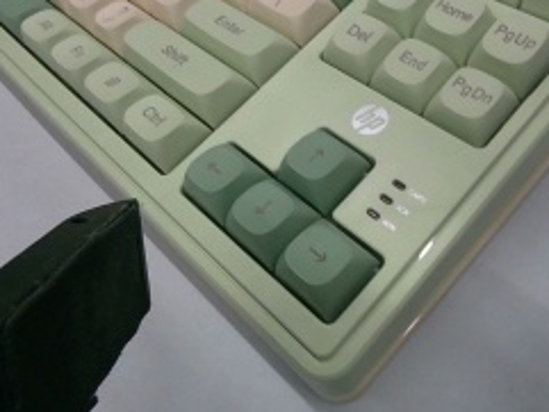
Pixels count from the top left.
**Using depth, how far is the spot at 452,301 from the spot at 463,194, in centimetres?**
3.2 centimetres

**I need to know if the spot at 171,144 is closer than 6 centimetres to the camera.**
nope

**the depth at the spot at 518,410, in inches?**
4.4 inches

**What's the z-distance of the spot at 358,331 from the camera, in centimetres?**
10.8 centimetres

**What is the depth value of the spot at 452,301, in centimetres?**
12.8 centimetres

